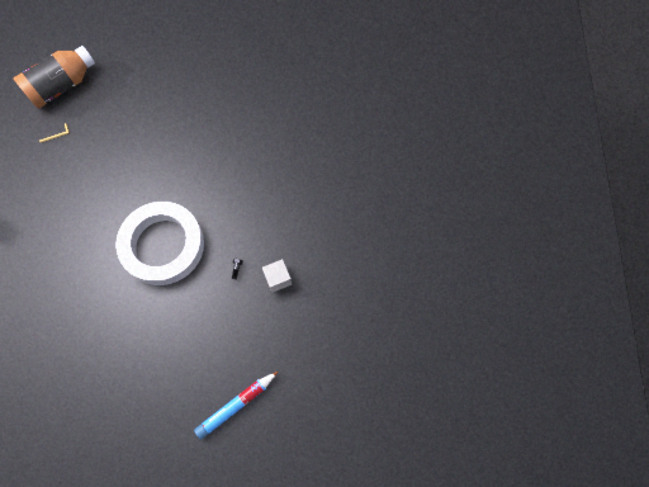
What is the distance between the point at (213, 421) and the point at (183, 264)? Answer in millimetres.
209
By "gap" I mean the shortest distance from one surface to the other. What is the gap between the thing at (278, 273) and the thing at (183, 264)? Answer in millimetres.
92
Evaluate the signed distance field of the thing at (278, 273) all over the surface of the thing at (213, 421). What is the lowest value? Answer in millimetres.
107
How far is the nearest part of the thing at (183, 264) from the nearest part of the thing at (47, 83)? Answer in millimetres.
238
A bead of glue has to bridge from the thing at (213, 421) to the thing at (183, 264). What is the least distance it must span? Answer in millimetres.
176
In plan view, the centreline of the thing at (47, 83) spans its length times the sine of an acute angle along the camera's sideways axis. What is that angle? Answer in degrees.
51
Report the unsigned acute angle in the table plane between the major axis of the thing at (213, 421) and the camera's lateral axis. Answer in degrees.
38
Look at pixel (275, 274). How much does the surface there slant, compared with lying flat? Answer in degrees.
0
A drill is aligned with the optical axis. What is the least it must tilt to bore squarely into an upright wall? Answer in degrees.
71
